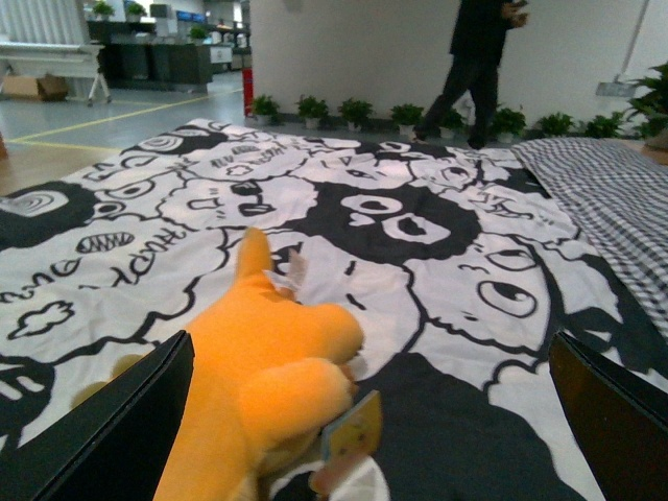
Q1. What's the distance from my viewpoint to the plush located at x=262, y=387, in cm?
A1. The plush located at x=262, y=387 appears at a camera distance of 25.7 cm.

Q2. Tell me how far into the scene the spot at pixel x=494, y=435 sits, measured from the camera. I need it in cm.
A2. The estimated depth of the spot at pixel x=494, y=435 from the camera is 34.8 cm.

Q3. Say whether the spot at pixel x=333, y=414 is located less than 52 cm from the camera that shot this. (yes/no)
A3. yes

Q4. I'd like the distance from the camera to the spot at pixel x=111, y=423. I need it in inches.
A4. In camera coordinates, the spot at pixel x=111, y=423 has a depth of 2.7 in.

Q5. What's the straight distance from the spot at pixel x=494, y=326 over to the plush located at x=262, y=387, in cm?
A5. Measured in 3D, the distance from the spot at pixel x=494, y=326 to the plush located at x=262, y=387 is 33.1 cm.

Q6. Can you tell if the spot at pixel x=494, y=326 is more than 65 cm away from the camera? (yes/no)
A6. no

